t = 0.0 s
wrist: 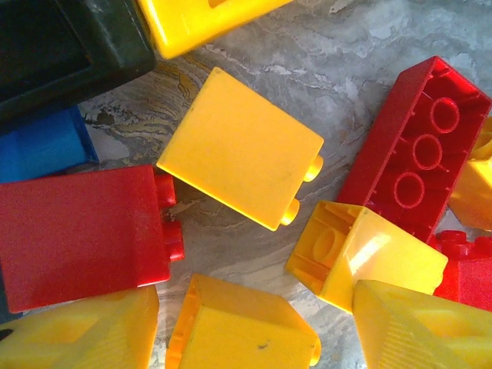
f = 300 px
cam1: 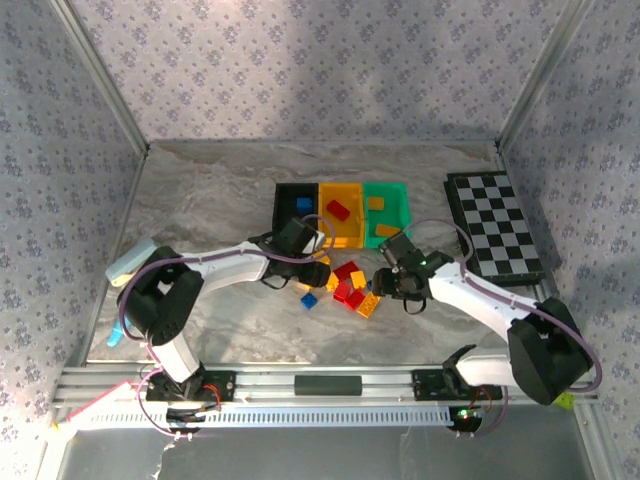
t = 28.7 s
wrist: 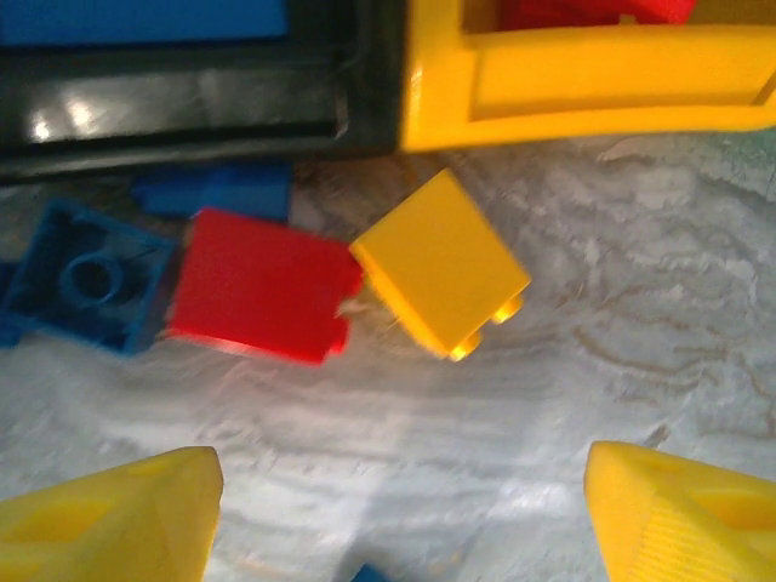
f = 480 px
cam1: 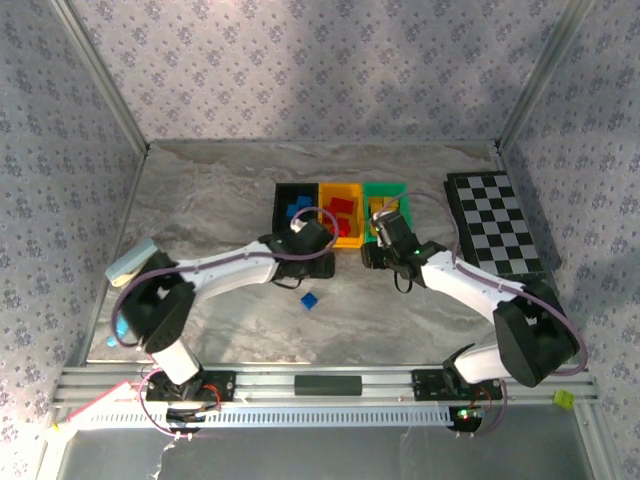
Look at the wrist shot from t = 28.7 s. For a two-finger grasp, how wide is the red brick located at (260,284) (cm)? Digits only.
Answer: 3.9
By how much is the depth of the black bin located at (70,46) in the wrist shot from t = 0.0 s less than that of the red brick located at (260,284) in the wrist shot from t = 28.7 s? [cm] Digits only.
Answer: 4.8
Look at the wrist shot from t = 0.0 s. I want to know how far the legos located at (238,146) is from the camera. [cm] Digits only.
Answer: 8.4
